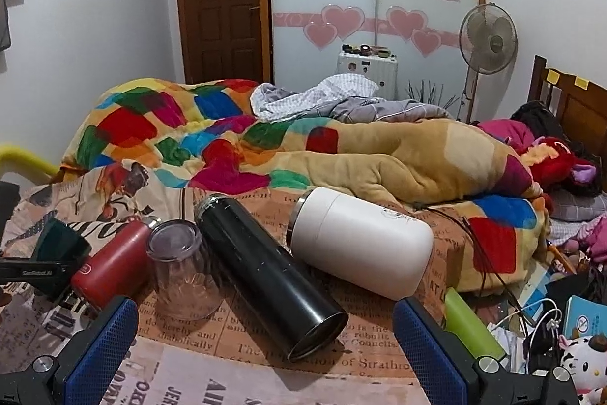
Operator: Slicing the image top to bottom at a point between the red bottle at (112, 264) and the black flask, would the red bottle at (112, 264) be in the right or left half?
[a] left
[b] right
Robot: [a]
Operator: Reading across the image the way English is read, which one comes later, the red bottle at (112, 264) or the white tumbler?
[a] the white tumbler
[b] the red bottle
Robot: [a]
